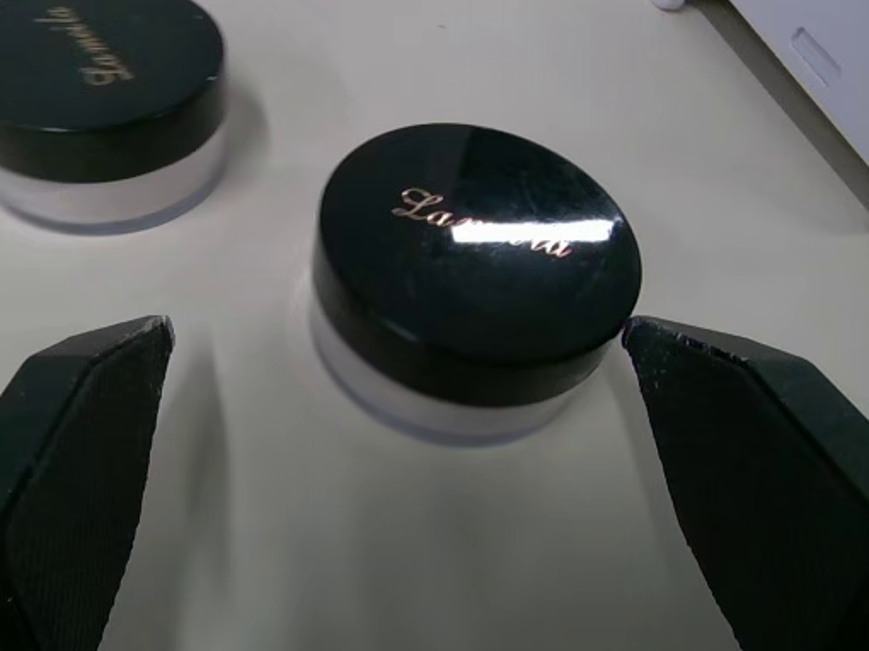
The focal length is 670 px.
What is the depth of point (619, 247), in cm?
10.7
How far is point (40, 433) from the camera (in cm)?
6.3
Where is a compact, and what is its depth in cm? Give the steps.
Location: (477, 266)
Edge pixels: (318, 235), (615, 334)
Span in pixels = √((615 − 318)² + (334 − 235)²) = 313 px
True span ≈ 4.7 cm
Depth = focal length × true span / span in pixels = 670 × 4.7 / 313 = 10.1 cm
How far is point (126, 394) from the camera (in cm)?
8.2
